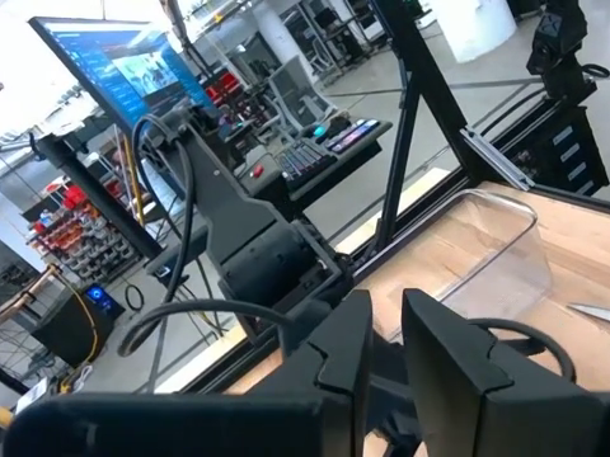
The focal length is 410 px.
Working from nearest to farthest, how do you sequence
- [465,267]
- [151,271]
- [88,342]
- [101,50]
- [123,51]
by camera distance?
[465,267]
[101,50]
[123,51]
[151,271]
[88,342]

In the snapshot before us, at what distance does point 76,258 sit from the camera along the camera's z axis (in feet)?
16.162

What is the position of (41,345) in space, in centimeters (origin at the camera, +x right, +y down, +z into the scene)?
(-254.6, 114.6, 425.8)

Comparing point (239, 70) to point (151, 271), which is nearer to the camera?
point (151, 271)

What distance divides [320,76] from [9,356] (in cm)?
439.6

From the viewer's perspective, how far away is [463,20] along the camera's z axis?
3.619 meters

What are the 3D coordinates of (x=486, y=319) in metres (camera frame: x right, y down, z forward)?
(0.203, 0.102, 0.440)

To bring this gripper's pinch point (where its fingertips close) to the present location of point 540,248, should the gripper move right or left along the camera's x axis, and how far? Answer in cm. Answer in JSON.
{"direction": "right", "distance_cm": 23.6}

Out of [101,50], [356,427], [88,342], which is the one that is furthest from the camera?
[88,342]

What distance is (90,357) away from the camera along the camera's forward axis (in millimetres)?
4183

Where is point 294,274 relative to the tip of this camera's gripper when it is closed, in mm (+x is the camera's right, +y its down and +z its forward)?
(-29, 13, 190)

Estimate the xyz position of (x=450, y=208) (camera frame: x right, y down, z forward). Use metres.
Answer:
(0.255, -0.034, 0.698)

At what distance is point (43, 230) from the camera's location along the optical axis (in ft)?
15.644

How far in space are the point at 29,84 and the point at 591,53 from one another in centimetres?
480.9

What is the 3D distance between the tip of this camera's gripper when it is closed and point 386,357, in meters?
0.128

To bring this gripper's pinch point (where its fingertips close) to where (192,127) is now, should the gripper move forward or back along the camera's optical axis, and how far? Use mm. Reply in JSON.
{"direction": "forward", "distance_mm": 301}

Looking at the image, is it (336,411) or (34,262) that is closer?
(336,411)

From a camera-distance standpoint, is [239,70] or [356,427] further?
[239,70]

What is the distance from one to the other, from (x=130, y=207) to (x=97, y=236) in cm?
415.2

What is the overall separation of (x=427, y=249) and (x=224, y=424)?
66.1cm

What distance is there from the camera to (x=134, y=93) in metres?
0.997

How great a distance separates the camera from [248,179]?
1.230m

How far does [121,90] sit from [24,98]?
402.7 cm

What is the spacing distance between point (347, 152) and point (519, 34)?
370.9cm

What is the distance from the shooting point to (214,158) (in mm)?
377

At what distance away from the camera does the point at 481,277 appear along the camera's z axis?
418 millimetres

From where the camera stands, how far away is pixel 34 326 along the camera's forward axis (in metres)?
3.983
